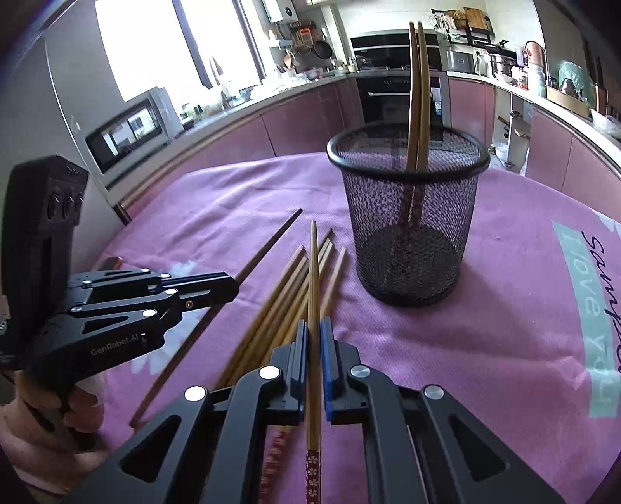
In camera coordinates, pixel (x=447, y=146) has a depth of 12 centimetres.
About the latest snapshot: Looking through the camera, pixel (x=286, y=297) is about 17 centimetres away.
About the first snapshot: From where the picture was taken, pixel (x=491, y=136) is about 135 centimetres away.
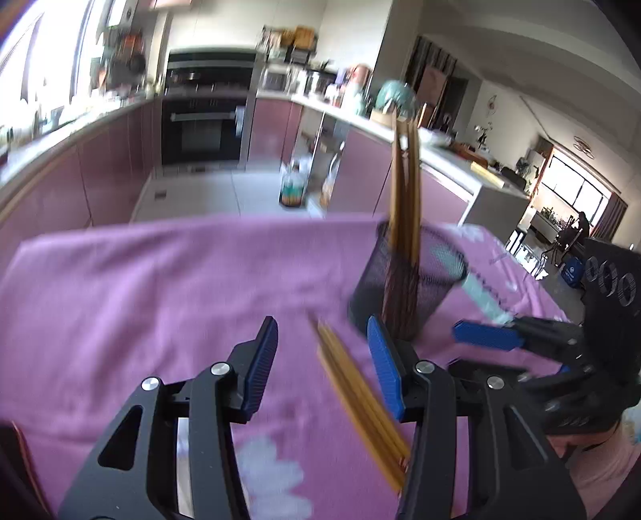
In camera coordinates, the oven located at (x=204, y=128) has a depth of 174 centimetres.
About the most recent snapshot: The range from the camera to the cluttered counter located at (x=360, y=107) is 125 centimetres.
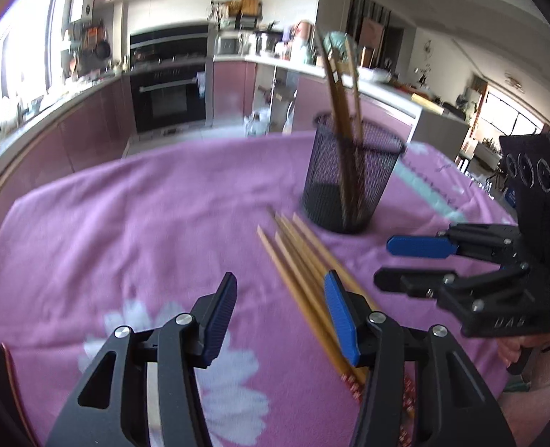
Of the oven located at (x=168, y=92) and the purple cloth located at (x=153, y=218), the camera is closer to the purple cloth.
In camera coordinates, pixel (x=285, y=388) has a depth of 11 centimetres.
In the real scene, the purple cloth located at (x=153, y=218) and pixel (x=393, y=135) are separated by 26 centimetres, point to point.
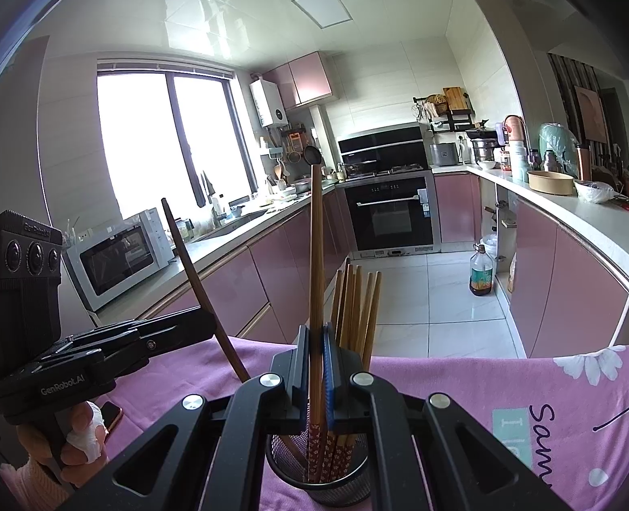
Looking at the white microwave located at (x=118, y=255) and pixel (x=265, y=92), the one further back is pixel (x=265, y=92).
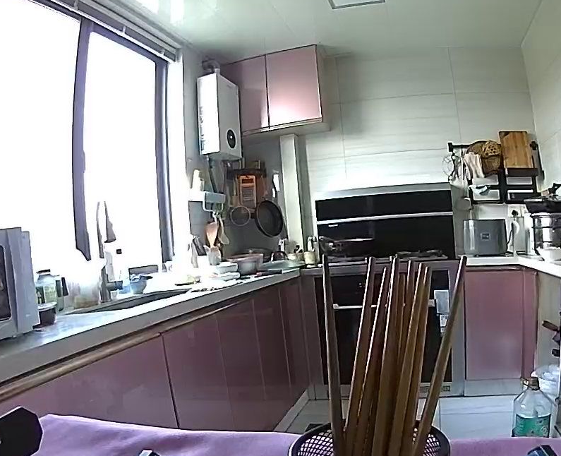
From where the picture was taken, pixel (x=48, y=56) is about 167 centimetres away.
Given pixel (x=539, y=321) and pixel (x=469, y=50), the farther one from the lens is pixel (x=469, y=50).
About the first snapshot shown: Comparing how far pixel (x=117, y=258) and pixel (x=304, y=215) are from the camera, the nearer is pixel (x=304, y=215).
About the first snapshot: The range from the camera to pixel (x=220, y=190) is 35 centimetres.
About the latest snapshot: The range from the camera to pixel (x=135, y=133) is 232 centimetres.
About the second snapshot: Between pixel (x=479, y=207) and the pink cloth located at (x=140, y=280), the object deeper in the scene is pixel (x=479, y=207).
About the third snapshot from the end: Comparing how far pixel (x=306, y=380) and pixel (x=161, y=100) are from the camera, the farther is pixel (x=161, y=100).
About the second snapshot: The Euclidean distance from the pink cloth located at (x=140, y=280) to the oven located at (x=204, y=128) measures 209 centimetres.
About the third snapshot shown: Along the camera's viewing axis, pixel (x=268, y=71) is 152 centimetres out.
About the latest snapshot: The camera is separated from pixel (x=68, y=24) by 177 centimetres.
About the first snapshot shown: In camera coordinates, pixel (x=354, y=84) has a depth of 165 centimetres.
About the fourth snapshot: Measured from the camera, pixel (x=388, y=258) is 232 centimetres away.
